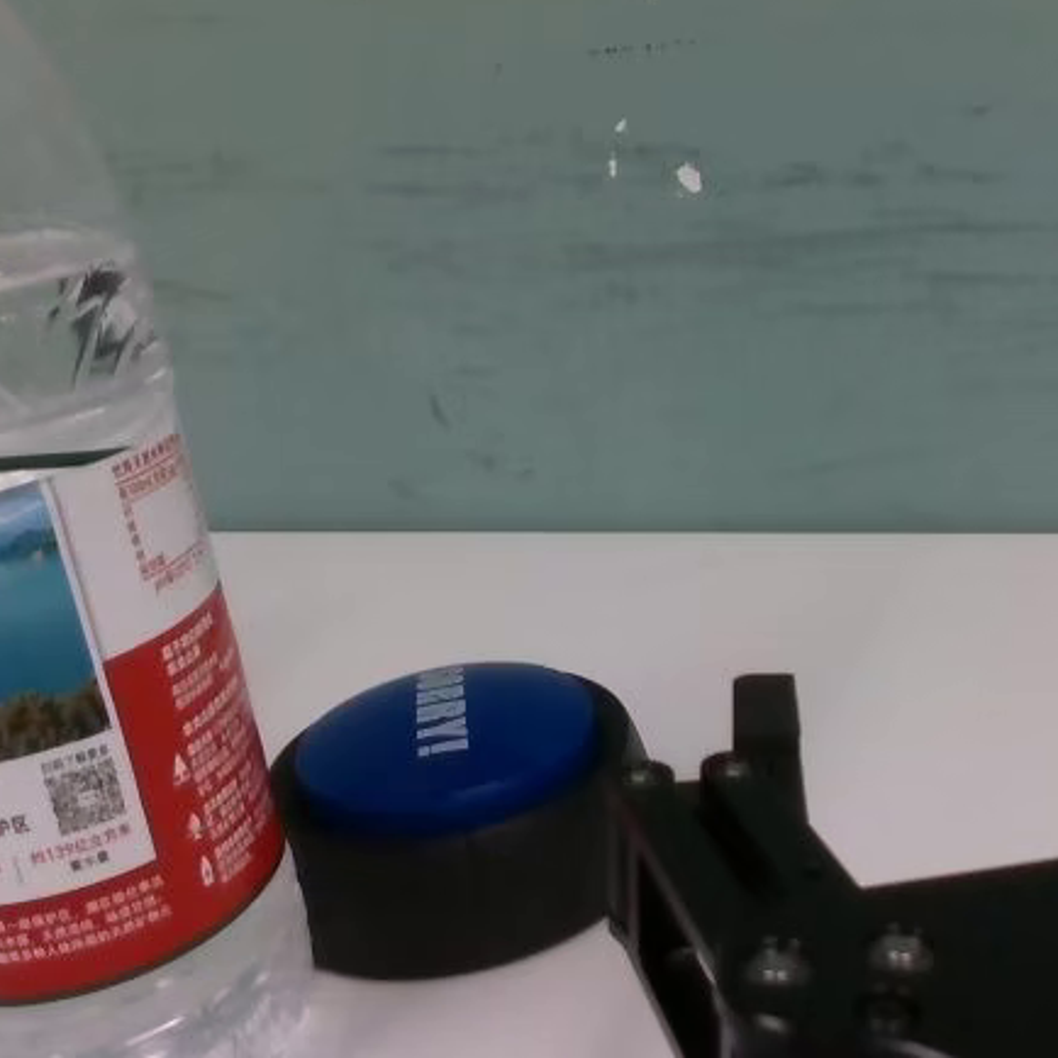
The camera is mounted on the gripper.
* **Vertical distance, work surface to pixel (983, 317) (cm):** 7.3
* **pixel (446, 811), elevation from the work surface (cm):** 3.5
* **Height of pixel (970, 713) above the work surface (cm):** 0.0
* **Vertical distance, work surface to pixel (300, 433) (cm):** 3.8
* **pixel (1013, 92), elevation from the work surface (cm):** 14.2
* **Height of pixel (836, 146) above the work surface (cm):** 13.0
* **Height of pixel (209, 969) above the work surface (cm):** 3.4
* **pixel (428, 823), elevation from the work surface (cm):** 3.3
